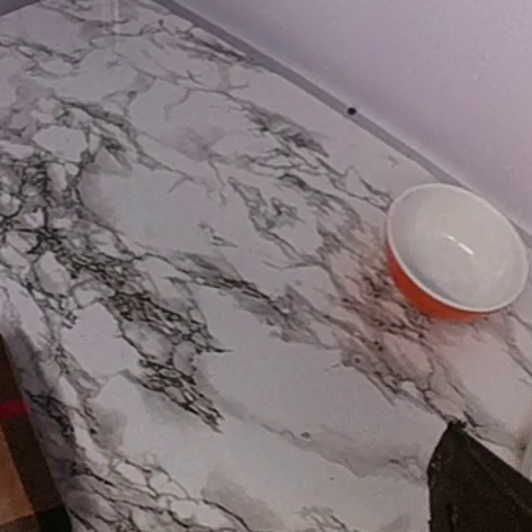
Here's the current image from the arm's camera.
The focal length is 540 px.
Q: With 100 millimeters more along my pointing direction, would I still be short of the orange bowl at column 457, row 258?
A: Yes.
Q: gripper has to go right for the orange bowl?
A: Yes.
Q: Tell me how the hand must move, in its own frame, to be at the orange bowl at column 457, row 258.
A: 209 millimeters to the right, 124 millimeters down, 268 millimeters forward.
